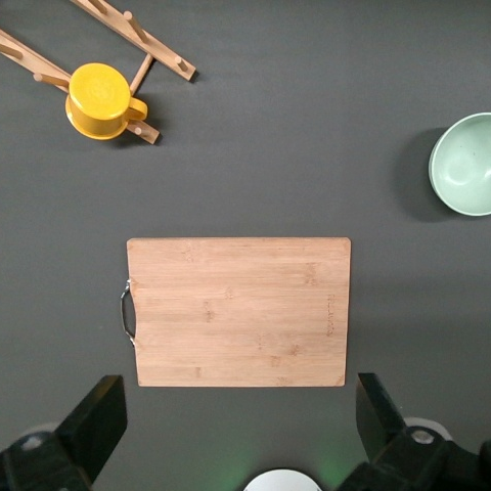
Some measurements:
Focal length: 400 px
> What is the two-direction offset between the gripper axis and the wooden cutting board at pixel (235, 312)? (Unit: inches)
Left by 1.5 inches and down by 2.8 inches
